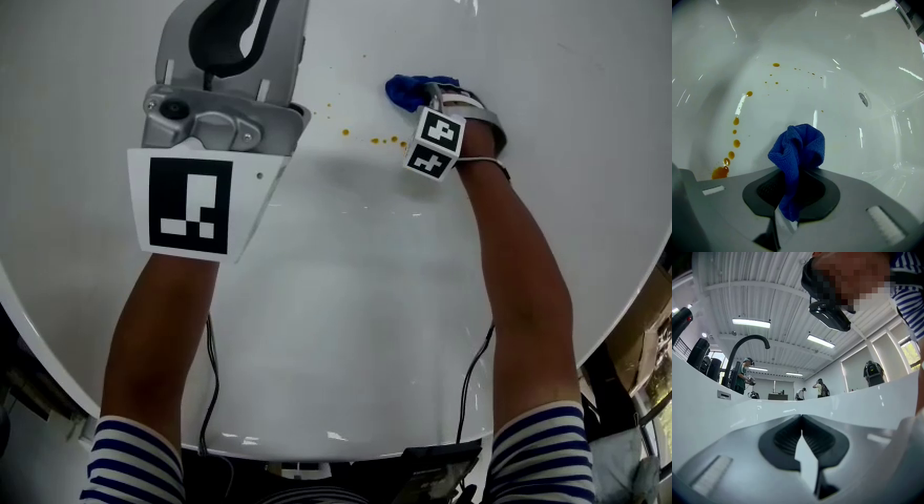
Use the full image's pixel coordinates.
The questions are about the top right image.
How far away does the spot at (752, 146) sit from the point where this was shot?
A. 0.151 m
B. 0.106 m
B

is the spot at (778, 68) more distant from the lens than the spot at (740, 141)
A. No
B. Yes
B

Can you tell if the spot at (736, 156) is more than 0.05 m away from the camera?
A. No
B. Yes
B

